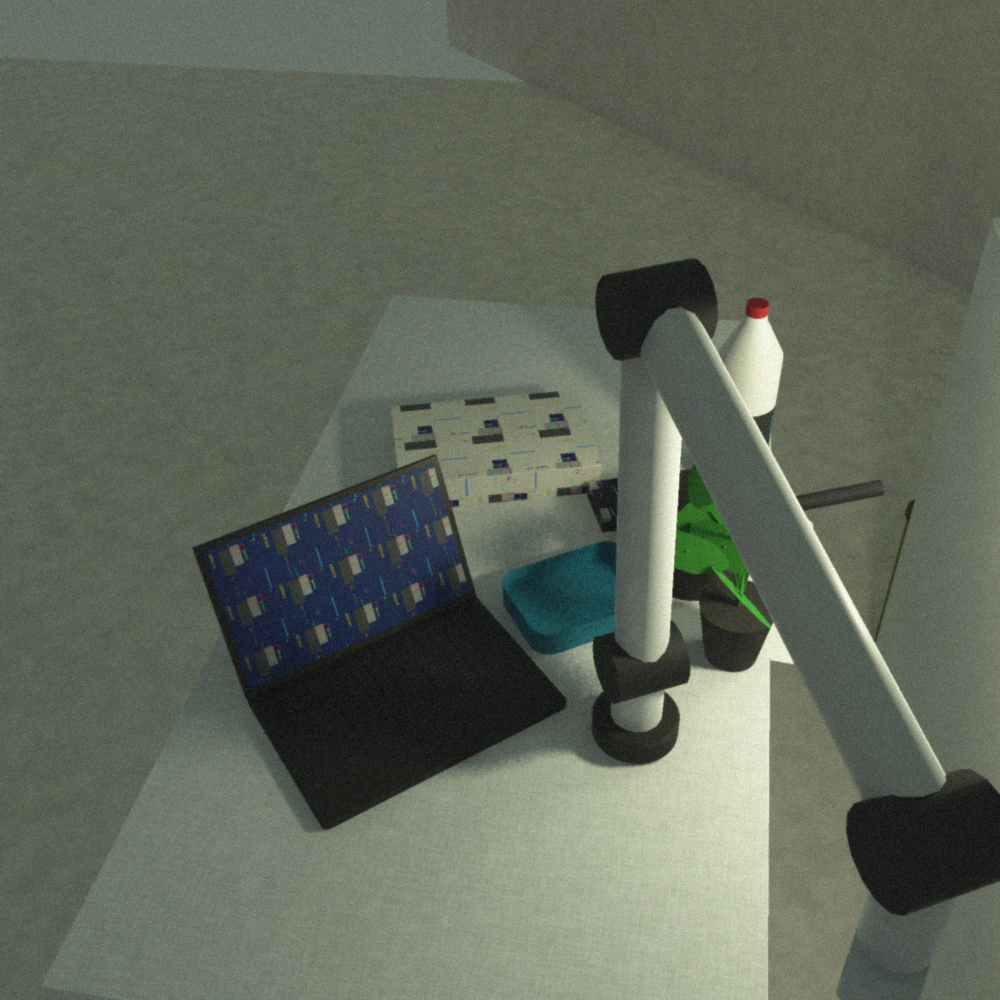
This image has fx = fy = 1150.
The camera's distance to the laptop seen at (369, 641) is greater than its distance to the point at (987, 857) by 0.7 meters.
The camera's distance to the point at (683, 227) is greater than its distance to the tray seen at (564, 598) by 2.9 meters.
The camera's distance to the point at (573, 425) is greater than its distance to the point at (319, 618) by 0.3 meters.
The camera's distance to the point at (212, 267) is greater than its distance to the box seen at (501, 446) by 2.5 meters.
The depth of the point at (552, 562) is 1.6 meters.
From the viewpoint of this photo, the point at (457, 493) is 1.7 meters away.
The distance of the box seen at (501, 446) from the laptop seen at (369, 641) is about 0.4 meters.
